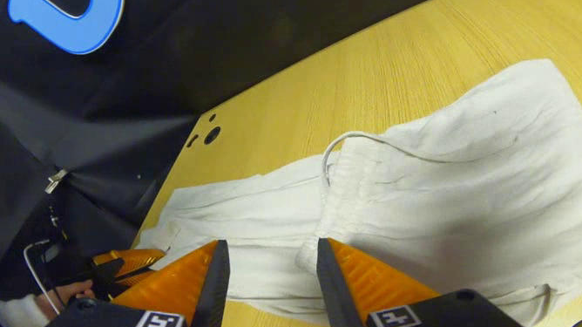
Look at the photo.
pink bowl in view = Nope.
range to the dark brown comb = No dark brown comb in view.
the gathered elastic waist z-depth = 0.27 m.
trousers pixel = (473, 186)
